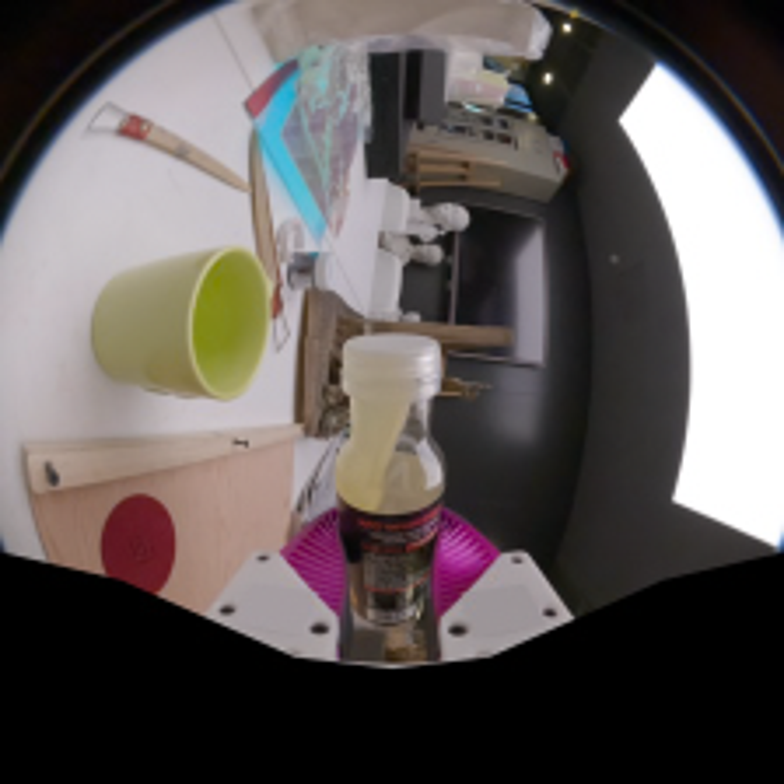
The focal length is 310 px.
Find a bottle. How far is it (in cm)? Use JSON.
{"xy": [390, 474], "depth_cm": 10.2}
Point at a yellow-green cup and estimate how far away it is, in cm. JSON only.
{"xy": [190, 323], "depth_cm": 9.8}
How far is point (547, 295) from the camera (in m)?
2.436
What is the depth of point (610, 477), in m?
2.000
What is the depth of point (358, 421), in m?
0.103
